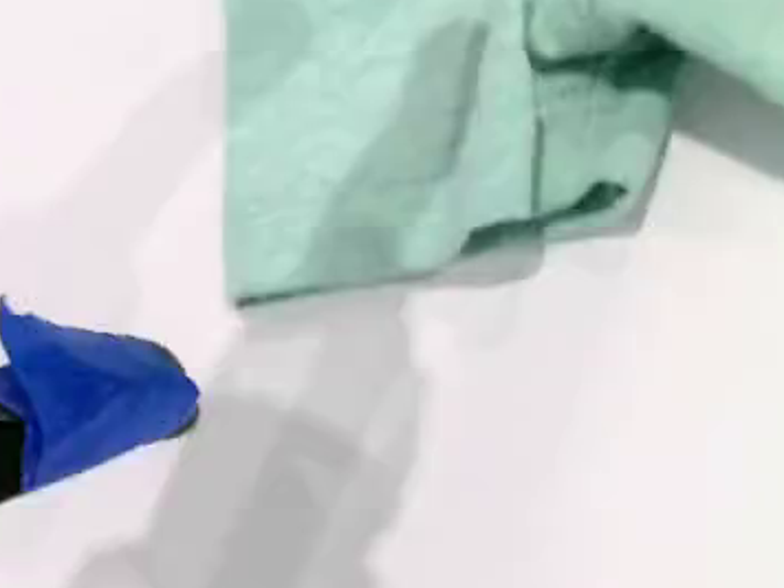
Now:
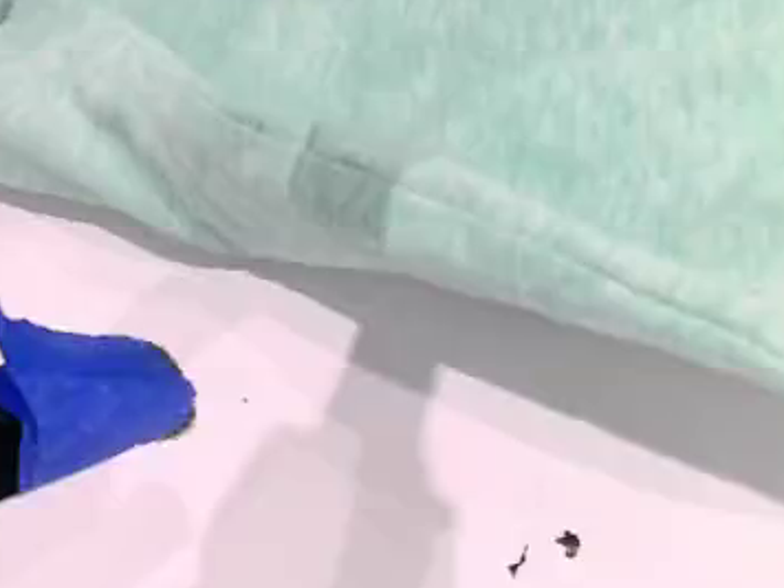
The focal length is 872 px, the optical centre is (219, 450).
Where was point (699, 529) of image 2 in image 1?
out of view
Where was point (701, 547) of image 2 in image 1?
out of view
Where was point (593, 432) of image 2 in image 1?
out of view
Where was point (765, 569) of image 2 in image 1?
out of view
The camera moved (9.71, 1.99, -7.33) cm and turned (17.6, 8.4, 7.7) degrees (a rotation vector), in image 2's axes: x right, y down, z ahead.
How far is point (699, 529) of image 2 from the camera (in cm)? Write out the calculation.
Match in image 1: out of view, so can't triangulate
Estimated depth ≈ 12.1 cm
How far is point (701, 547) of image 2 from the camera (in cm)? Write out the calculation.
Match in image 1: out of view, so can't triangulate
Estimated depth ≈ 12.0 cm
